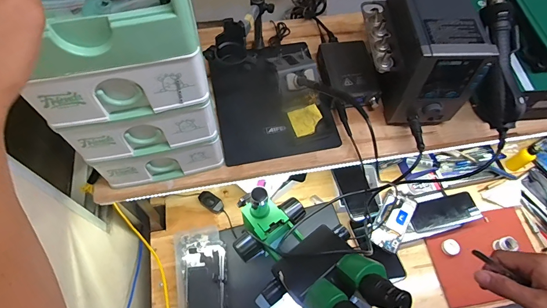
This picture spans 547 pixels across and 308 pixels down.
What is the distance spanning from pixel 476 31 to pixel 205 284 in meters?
0.649

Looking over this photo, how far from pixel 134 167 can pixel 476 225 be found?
2.431 feet

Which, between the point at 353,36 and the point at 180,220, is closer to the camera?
the point at 353,36

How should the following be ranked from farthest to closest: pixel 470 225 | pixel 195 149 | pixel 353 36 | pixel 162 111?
1. pixel 470 225
2. pixel 353 36
3. pixel 195 149
4. pixel 162 111

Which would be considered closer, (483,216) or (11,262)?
(11,262)

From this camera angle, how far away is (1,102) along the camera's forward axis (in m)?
0.174

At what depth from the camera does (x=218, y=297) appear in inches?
26.84

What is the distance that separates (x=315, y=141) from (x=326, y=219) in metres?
0.303

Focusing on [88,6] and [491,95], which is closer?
[88,6]

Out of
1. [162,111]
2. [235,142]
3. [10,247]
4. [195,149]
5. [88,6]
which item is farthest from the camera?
[235,142]

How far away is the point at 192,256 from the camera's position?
28.58 inches

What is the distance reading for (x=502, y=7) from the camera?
499 mm

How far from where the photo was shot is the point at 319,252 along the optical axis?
0.511 meters

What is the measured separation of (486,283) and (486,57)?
291 mm

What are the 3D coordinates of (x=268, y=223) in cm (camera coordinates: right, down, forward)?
(-1.0, 12.6, 61.2)

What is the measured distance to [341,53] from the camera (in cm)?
62.6

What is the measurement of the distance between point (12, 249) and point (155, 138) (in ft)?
0.845

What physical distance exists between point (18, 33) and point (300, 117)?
431 millimetres

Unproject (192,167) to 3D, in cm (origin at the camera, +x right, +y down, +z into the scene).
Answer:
(-12.8, 2.1, 53.5)

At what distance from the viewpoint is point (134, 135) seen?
0.431 metres

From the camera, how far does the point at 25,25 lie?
0.574 ft

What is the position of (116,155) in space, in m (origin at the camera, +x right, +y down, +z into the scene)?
(-0.209, 0.002, 0.449)

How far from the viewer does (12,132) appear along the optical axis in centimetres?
56.9
